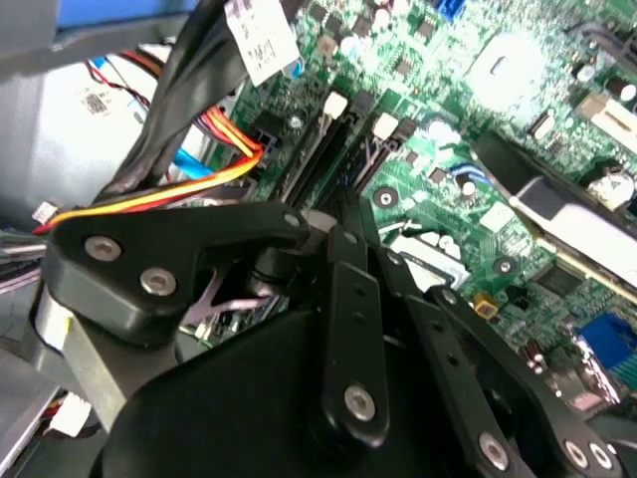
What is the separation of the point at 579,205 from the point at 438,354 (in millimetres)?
64

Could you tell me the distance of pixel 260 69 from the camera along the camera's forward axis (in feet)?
0.291

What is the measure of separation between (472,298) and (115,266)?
19.0 cm

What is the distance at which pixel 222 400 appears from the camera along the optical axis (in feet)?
0.196

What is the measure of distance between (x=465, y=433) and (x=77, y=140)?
21.7 centimetres

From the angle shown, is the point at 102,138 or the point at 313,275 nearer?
the point at 313,275

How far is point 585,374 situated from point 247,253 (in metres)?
0.220

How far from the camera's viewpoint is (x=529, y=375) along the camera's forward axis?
9.8cm

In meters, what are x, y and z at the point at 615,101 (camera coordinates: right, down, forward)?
(0.119, -0.054, 0.155)

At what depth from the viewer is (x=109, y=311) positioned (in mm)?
67

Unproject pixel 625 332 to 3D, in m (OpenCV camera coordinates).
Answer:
(0.167, 0.052, 0.211)

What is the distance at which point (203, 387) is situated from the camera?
0.060 m

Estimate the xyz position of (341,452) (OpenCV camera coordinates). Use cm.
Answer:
(0.4, 3.2, 5.9)

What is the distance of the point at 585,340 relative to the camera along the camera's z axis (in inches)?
8.69

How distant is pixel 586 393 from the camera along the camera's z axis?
20.7 centimetres

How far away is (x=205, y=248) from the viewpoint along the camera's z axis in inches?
3.43

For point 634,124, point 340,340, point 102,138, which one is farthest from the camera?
point 102,138

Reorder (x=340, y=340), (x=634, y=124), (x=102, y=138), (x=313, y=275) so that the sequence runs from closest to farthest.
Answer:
(x=340, y=340), (x=313, y=275), (x=634, y=124), (x=102, y=138)

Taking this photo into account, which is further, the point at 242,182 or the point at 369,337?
the point at 242,182

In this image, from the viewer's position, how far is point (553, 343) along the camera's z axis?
9.10 inches

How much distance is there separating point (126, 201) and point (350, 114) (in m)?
0.088

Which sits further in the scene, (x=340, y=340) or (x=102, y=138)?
(x=102, y=138)

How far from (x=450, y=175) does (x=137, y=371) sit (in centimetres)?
15.3
